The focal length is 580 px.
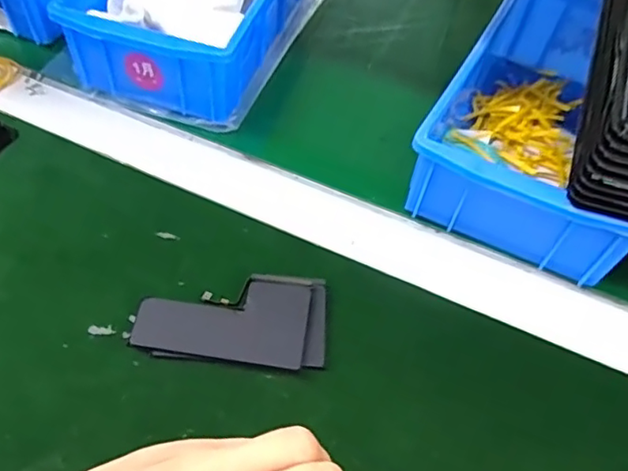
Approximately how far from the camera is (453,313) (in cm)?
34.4

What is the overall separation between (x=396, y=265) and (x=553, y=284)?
0.299ft

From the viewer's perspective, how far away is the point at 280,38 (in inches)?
19.43

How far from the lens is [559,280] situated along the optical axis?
1.199ft

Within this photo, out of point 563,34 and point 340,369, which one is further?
point 563,34

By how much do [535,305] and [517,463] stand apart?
3.86 inches

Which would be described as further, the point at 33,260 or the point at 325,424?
the point at 33,260

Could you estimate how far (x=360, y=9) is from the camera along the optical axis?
0.527 metres

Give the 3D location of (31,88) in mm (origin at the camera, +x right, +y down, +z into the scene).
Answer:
(-214, -109, 432)

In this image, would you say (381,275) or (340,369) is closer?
(340,369)

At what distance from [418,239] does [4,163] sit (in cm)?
28.4

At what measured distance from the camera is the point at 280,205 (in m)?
0.383

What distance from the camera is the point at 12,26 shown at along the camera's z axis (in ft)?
1.503

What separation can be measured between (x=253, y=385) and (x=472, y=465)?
11.8 centimetres

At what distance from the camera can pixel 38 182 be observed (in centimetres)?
38.1

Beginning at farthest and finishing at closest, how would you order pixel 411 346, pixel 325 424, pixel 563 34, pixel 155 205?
pixel 563 34, pixel 155 205, pixel 411 346, pixel 325 424

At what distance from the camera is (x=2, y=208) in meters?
0.364

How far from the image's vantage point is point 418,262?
366 mm

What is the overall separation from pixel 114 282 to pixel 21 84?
197 mm

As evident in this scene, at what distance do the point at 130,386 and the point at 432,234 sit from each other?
0.209 metres

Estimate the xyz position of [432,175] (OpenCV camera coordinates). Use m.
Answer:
(0.066, -0.032, 0.355)

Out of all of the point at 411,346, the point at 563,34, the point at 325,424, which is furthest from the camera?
the point at 563,34

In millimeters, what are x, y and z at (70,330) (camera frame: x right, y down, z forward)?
(-140, 55, 312)
